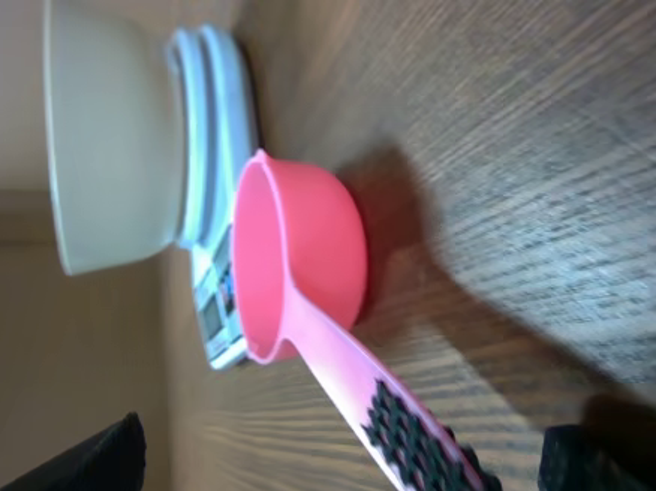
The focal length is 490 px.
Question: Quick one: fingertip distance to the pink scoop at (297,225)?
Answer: It's 7.4 centimeters.

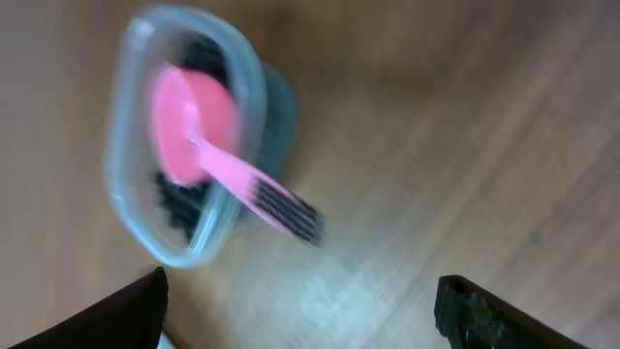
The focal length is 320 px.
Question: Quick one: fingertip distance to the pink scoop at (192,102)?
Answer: It's 13.6 centimeters.

